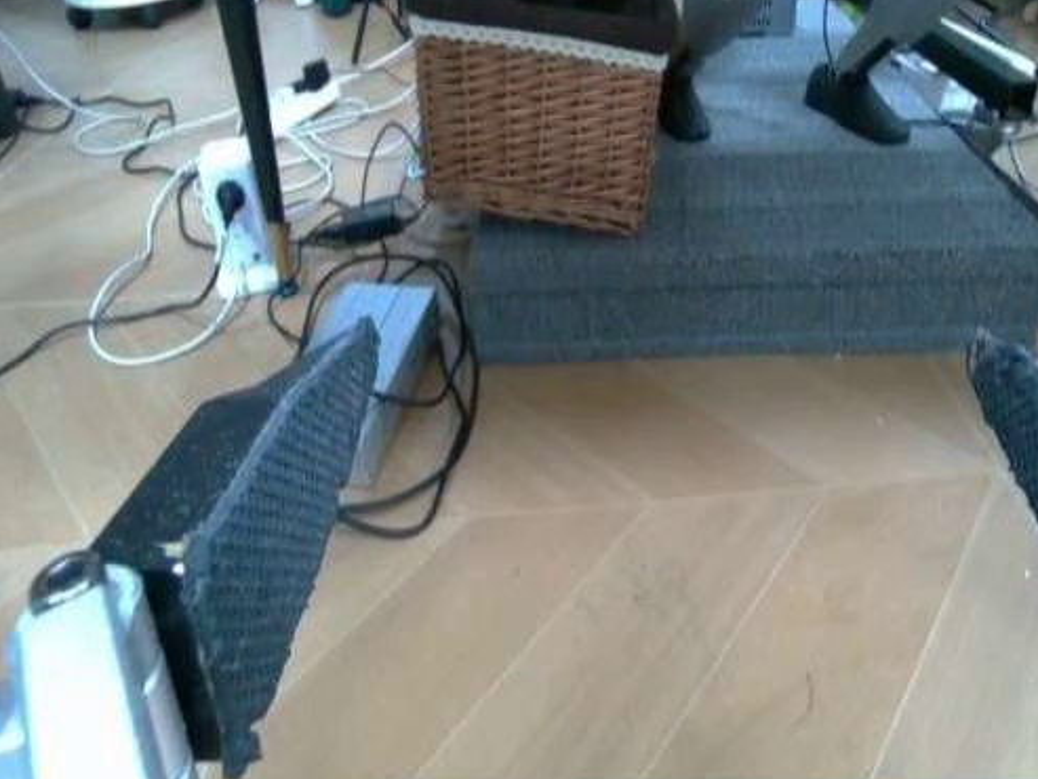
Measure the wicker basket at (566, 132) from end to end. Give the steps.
Real span ≈ 28.8 cm
Endpoints: (422, 112), (653, 144)
Span in the image = √((653 - 422)² + (144 - 112)²) = 233 px
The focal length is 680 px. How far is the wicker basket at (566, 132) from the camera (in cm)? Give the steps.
Distance = focal length × real span / span in the image = 680 × 28.8 / 233 = 84.1 cm
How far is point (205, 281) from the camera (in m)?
1.06
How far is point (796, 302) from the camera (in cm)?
88.5
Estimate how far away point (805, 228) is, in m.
0.91
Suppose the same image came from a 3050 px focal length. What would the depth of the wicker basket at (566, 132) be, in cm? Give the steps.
Distance = focal length × real span / span in the image = 3050 × 28.8 / 233 = 377.0 cm
